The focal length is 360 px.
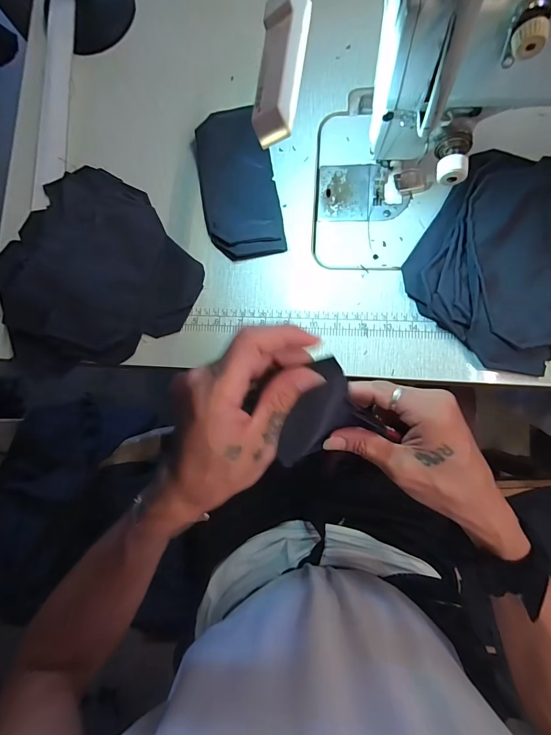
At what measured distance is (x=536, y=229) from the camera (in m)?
0.35

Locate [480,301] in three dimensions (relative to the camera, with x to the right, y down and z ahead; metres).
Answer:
(0.194, -0.063, 0.338)

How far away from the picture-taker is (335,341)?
37.1 cm

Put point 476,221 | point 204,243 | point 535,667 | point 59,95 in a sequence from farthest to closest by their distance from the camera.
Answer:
point 59,95 → point 204,243 → point 476,221 → point 535,667

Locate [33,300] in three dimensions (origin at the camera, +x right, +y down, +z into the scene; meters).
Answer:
(-0.248, -0.069, 0.366)

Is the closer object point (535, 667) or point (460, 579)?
point (535, 667)

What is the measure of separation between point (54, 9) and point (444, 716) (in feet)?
2.66

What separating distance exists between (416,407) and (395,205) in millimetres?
233

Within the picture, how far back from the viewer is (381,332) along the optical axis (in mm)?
366

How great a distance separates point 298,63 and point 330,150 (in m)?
0.21

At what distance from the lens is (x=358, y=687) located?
257 mm

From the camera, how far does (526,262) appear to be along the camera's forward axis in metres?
0.34

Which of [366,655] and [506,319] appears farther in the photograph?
[506,319]

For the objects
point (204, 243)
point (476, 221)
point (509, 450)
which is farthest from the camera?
point (509, 450)

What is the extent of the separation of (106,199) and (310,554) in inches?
19.78

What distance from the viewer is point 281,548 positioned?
0.50m

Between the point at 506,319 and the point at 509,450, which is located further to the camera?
the point at 509,450

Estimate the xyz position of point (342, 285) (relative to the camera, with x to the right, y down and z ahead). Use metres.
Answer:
(0.071, -0.086, 0.378)

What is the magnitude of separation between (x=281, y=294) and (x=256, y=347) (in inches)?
7.68

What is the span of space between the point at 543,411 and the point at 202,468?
466 mm

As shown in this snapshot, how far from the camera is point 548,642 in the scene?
0.860 feet

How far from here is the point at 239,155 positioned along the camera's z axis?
404 millimetres

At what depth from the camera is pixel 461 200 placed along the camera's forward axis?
0.36 metres
